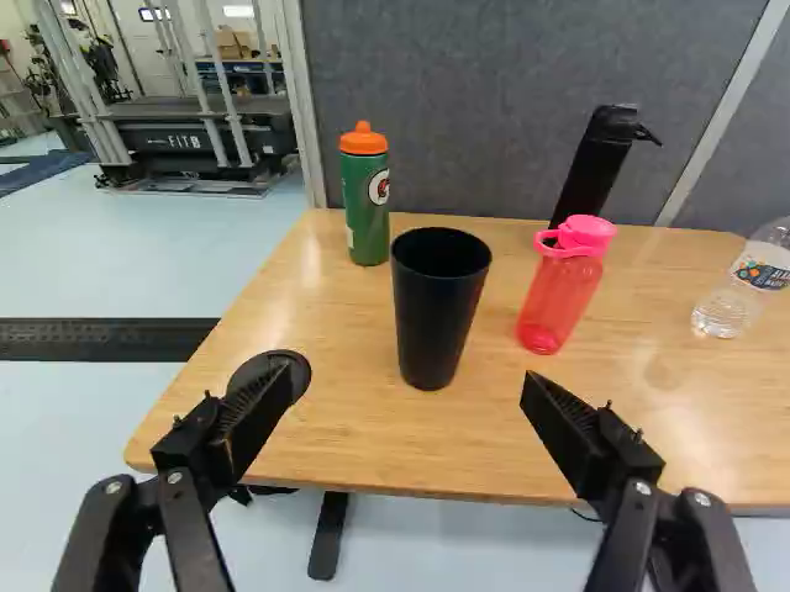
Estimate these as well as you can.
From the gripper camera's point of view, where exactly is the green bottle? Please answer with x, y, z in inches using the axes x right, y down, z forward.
[-2.5, -5.5, 18.8]
